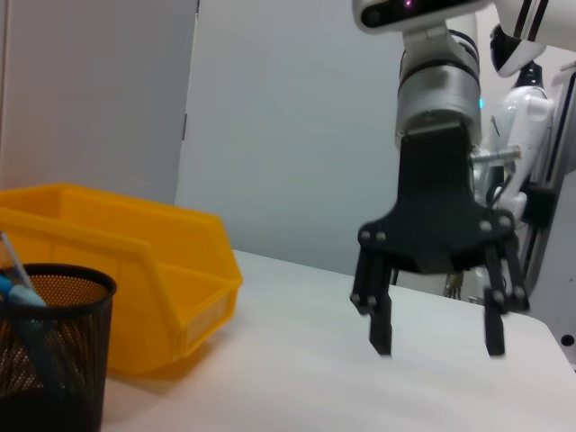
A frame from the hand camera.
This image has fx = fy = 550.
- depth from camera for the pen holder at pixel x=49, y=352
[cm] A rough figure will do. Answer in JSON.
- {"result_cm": 32}
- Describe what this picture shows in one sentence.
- A black two-fingered gripper on a white robot arm hangs over a white table, with a yellow plastic bin and a black mesh cup holding pens to the left.
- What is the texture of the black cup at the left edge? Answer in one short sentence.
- It has a fine mesh texture.
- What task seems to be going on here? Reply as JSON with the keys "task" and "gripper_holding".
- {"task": "unclear; a robot arm is poised over a table near a bin and a cup", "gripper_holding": "nothing visible"}
